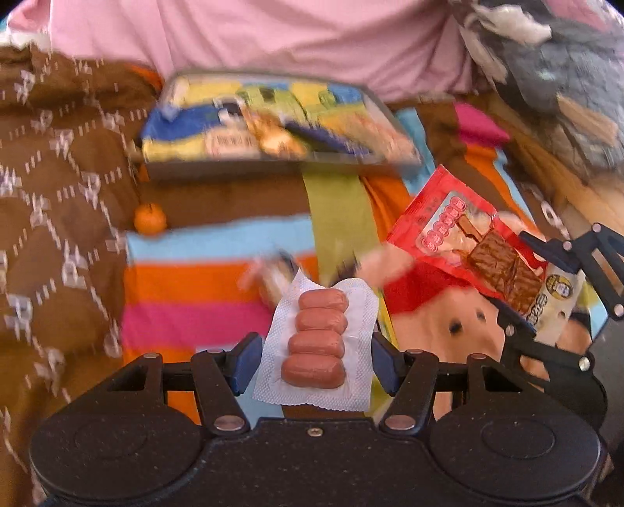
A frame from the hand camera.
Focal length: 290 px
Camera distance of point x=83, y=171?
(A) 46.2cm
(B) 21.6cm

(B) 21.6cm

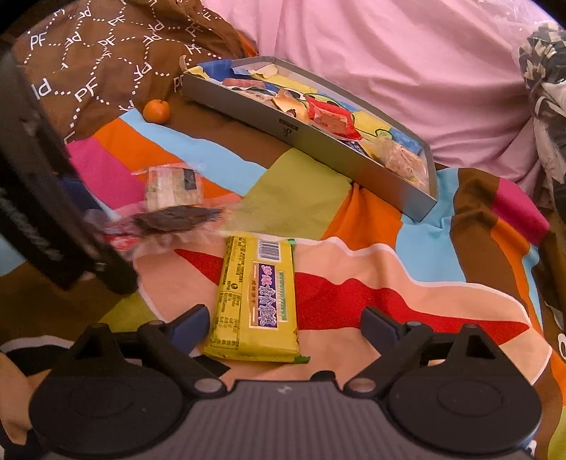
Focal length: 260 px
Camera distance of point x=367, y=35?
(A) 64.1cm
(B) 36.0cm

(B) 36.0cm

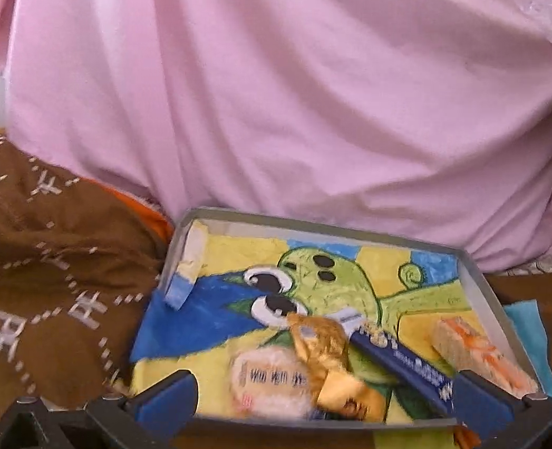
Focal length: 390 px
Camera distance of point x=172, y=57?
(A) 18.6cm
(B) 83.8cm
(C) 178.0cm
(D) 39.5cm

(D) 39.5cm

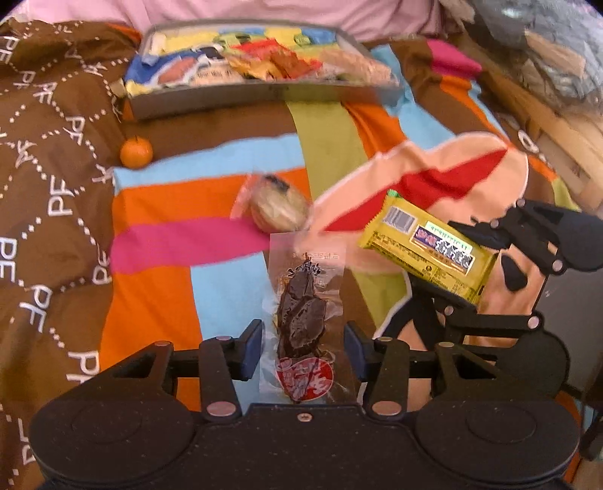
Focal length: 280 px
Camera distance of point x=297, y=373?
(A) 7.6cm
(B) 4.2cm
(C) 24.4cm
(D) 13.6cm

(D) 13.6cm

